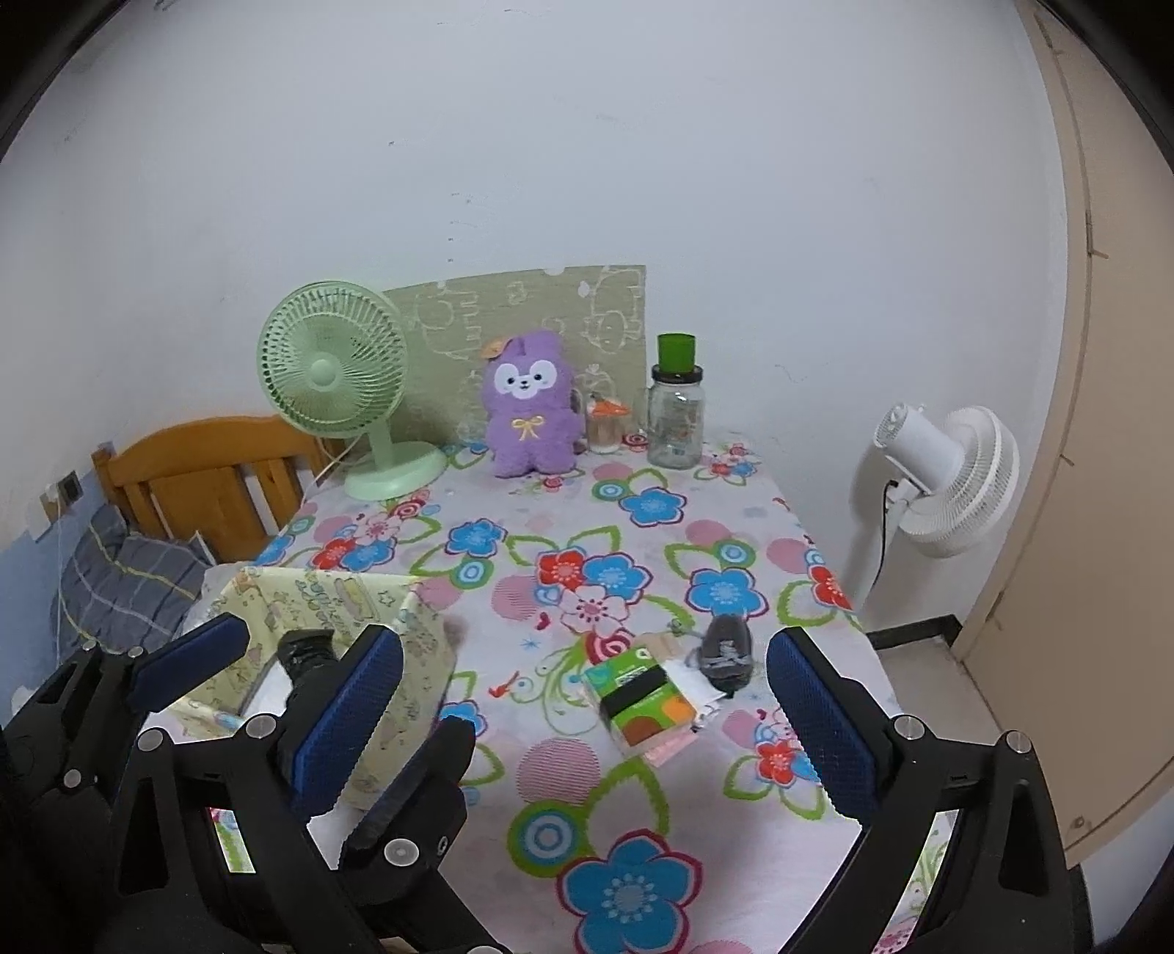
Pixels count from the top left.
Suppose a robot must pull the pale yellow fabric box at column 331, row 588, not push it, so it lines up with the image centre. Which side of the pale yellow fabric box at column 331, row 588 should the gripper hold, left or right?
=> right
Would the green tissue pack have a smaller row number than the purple plush toy in an image array where row 0 is the top?
=> no
If someone wrongly assumed the green tissue pack and the purple plush toy were equally far from the camera, would they overestimate or underestimate how big the purple plush toy is compared with the green tissue pack?
=> underestimate
